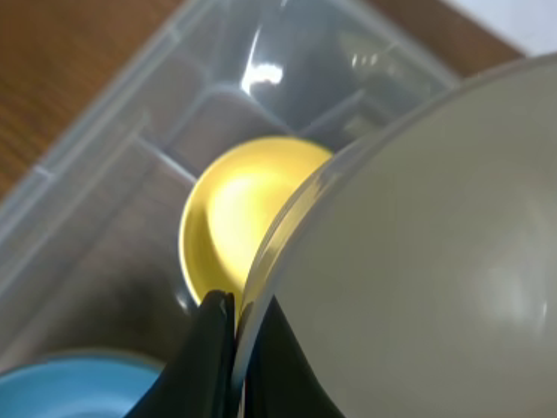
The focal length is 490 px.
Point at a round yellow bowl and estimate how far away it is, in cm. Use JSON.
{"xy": [250, 179], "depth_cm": 26.6}
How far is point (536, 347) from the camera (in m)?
0.122
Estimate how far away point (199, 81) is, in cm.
33.5
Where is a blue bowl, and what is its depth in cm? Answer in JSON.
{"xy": [84, 388], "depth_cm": 23.7}
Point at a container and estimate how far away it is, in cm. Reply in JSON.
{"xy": [274, 58], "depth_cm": 29.9}
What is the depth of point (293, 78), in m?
0.299
